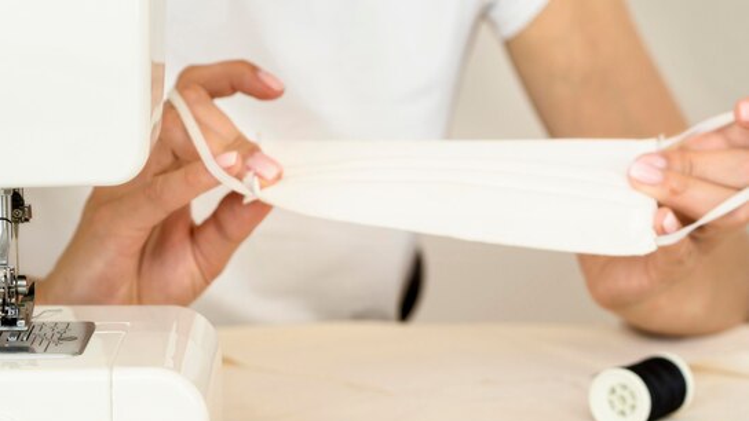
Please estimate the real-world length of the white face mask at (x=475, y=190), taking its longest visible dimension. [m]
Roughly 0.237 m at its longest.
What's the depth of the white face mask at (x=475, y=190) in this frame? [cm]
88.1 cm.
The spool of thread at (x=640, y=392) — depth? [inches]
It's roughly 34.5 in from the lens.
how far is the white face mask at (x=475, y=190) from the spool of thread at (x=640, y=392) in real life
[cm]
Just about 11.3 cm.
